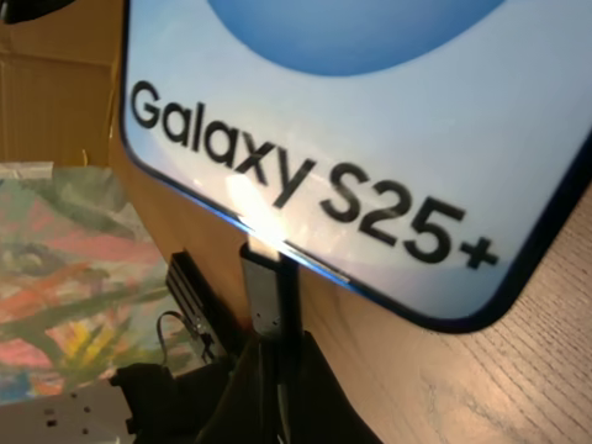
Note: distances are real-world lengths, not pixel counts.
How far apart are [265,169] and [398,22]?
0.088ft

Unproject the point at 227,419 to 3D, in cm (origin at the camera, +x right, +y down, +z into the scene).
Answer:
(-1.0, 3.0, 6.0)

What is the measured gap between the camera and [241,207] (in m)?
0.067

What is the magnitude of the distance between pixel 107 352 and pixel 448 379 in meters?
1.175

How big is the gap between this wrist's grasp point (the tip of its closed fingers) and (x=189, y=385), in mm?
377

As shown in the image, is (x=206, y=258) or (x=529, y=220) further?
(x=206, y=258)

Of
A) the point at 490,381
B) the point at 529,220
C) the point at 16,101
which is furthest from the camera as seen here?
the point at 16,101

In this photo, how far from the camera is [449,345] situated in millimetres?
291

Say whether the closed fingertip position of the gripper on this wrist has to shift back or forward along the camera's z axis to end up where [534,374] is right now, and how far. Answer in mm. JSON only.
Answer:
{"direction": "forward", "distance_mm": 157}

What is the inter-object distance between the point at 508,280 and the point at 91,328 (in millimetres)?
1240

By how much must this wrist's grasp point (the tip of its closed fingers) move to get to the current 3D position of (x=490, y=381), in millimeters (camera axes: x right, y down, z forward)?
(134, 71, 178)

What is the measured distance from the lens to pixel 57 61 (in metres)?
0.634

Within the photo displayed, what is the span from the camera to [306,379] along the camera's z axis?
0.072 metres

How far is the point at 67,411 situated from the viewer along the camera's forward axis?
32.6 centimetres

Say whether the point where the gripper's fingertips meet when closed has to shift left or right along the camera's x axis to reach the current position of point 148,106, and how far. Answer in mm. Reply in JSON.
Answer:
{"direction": "left", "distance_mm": 20}

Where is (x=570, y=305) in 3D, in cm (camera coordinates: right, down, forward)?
(15.3, 4.7, 23.4)

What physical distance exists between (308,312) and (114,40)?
58.8cm

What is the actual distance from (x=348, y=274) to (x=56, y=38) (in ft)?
2.447

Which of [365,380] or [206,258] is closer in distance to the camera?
[365,380]

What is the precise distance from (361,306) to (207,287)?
25.6 cm

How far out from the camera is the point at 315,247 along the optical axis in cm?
6.1

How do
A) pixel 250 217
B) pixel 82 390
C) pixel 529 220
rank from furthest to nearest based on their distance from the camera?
pixel 82 390 > pixel 250 217 > pixel 529 220

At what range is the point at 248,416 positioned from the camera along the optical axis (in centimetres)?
6.1

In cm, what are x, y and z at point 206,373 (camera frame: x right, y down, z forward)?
(-10.2, 17.1, 44.7)

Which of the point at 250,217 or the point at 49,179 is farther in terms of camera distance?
the point at 49,179

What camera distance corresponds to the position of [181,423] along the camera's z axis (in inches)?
15.29

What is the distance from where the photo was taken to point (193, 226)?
1.800 ft
